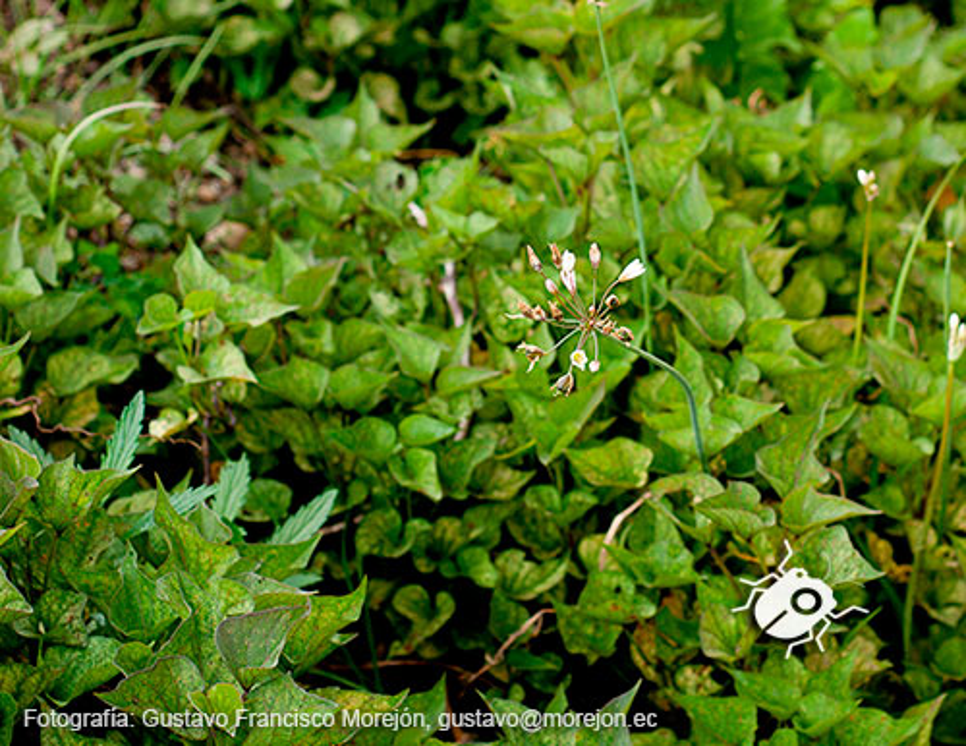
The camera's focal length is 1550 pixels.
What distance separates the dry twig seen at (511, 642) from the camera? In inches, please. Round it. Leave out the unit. 30
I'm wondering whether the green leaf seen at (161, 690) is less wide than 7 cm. Yes
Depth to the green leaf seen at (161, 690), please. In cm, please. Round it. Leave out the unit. 58
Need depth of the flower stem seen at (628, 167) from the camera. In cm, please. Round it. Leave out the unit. 77
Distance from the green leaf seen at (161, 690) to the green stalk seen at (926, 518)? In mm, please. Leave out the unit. 366
